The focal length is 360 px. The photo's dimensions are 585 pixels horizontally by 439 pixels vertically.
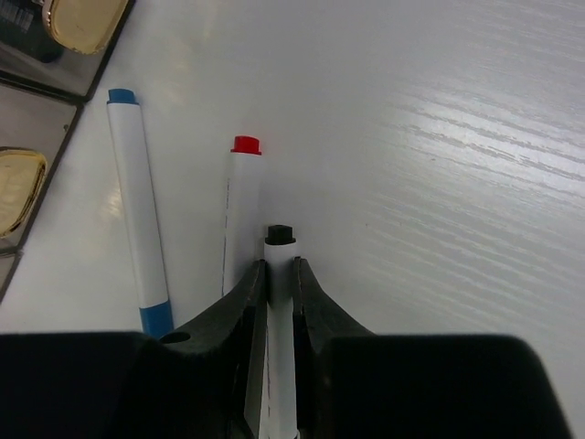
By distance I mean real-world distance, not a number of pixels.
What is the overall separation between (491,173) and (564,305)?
2.31 inches

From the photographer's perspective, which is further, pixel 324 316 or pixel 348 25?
pixel 348 25

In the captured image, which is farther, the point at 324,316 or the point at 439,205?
the point at 439,205

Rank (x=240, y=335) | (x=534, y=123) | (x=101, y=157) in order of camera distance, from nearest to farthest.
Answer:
(x=240, y=335)
(x=534, y=123)
(x=101, y=157)

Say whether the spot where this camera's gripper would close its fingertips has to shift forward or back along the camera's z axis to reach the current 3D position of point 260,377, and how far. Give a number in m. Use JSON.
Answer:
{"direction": "back", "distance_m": 0.039}

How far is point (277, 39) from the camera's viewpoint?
0.144 m

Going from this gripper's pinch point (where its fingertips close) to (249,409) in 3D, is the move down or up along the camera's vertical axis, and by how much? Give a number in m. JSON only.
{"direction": "down", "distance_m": 0.026}

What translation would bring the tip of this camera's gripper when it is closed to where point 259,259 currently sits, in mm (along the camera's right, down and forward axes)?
(-10, -4, 5)

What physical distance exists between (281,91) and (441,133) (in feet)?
0.214

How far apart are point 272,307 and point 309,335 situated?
2.92 inches

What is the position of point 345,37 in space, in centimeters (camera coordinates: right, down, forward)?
(2.0, -7.2, 14.0)

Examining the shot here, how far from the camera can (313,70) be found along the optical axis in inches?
5.64

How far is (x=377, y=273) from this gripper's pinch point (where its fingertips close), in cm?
3.9

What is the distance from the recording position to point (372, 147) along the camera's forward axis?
0.143m

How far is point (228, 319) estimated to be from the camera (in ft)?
0.284

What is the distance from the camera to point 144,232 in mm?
157

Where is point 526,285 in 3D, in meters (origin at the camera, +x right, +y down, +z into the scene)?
(0.090, 0.025, 0.139)

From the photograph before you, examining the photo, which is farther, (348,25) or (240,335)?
(348,25)

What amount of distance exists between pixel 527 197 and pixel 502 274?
31 mm

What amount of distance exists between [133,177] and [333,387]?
0.146 m

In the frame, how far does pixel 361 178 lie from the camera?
144mm

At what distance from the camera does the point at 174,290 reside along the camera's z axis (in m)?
0.161

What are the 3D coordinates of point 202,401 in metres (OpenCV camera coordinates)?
(-0.014, 0.027, 0.055)

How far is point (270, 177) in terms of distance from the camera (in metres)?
0.150

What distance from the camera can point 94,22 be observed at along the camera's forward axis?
0.124m

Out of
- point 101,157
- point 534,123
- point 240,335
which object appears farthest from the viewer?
point 101,157
